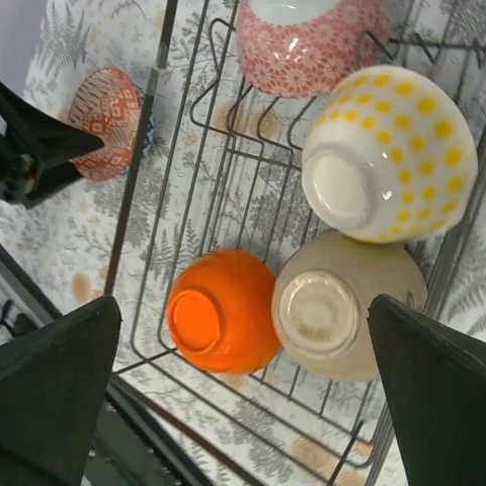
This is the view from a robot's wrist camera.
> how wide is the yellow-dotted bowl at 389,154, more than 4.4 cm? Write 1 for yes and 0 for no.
1
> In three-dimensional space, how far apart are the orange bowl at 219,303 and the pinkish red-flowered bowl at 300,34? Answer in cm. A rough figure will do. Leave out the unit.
20
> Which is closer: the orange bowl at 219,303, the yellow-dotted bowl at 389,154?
yellow-dotted bowl
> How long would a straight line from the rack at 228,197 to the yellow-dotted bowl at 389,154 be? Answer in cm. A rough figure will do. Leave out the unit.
22
